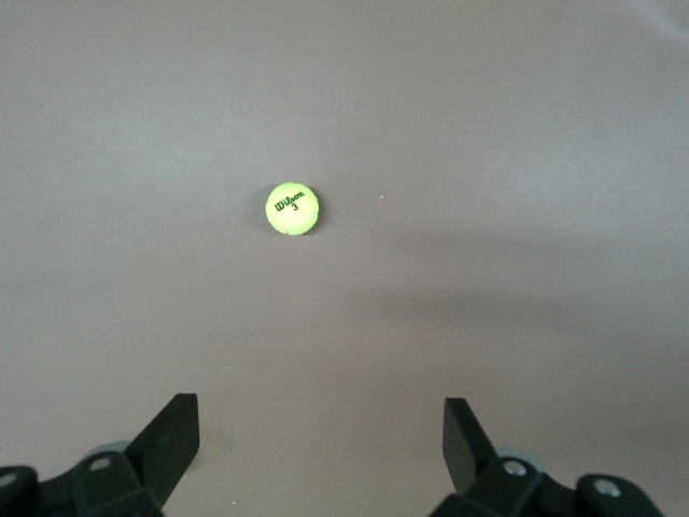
[INFO] Image-frame vertical shift to point the fingers at the tennis ball located at [292, 210]: Up
[INFO] lateral gap from the gripper to the tennis ball located at [292, 210]: Left by 61 mm
[INFO] gripper approach offset of the tennis ball located at [292, 210]: 373 mm
